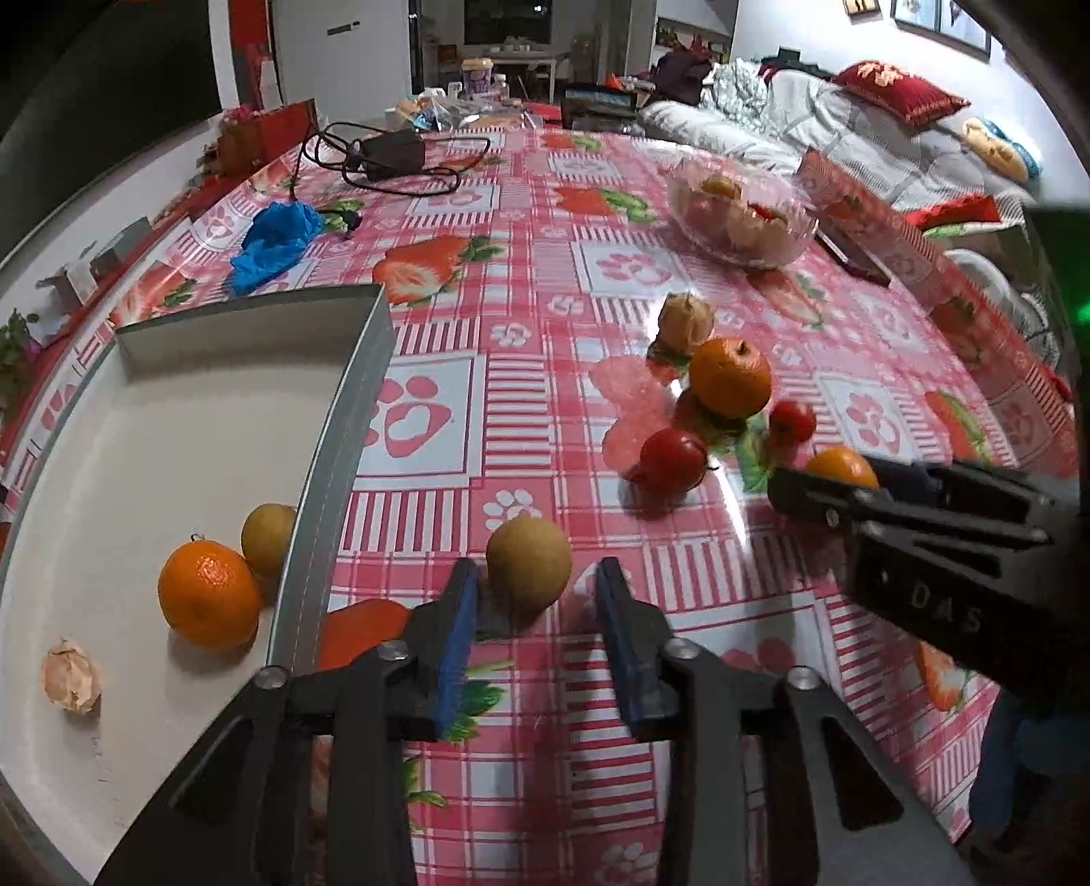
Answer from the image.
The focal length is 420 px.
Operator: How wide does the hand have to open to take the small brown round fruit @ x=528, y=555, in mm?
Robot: 25 mm or so.
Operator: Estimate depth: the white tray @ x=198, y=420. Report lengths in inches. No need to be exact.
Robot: Estimated at 6 in.
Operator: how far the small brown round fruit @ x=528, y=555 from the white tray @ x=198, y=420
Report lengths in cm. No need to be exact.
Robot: It's about 18 cm.
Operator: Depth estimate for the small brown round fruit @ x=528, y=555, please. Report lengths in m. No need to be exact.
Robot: Approximately 0.11 m.
